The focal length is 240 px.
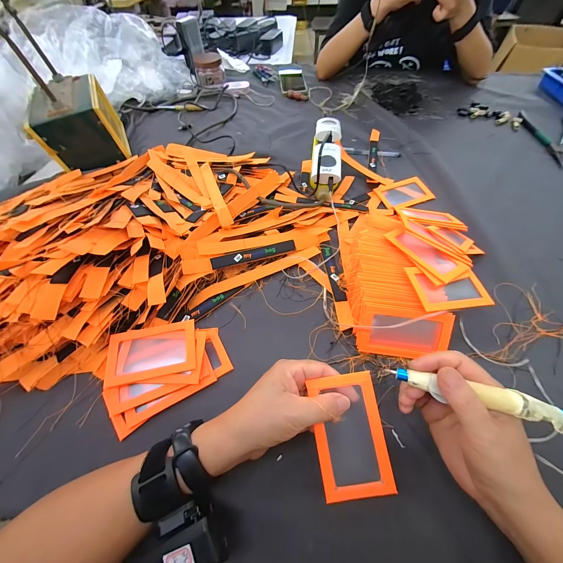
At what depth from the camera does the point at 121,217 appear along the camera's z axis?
1.143ft

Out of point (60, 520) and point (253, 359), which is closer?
point (60, 520)

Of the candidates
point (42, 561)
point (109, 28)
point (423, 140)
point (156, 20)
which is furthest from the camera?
point (156, 20)

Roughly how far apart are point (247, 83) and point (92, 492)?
941 mm

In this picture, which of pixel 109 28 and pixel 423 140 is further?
pixel 109 28

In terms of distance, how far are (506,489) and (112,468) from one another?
0.320 m

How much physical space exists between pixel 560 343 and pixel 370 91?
2.510 feet

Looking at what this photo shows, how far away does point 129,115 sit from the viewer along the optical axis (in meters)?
0.647

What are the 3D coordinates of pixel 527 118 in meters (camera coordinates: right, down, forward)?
(0.618, -0.410, 0.608)

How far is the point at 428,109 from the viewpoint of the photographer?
658 mm

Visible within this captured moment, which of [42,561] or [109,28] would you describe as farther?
[109,28]

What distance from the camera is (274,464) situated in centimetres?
25.1

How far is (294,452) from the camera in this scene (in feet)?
0.846

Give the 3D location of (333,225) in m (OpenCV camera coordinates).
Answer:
(0.093, -0.101, 0.433)

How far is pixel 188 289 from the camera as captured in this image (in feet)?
1.143

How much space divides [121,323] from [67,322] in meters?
0.055

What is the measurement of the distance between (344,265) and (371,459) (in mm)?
252

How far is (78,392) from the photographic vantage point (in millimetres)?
294

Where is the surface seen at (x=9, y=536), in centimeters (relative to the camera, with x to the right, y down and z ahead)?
(-20.2, 18.9, 17.9)

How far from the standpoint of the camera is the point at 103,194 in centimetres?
40.2

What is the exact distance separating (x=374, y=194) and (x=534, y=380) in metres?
0.368

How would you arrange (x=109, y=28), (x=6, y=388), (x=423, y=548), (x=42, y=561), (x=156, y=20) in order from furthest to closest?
(x=156, y=20), (x=109, y=28), (x=6, y=388), (x=423, y=548), (x=42, y=561)

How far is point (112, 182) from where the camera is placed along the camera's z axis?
1.381ft
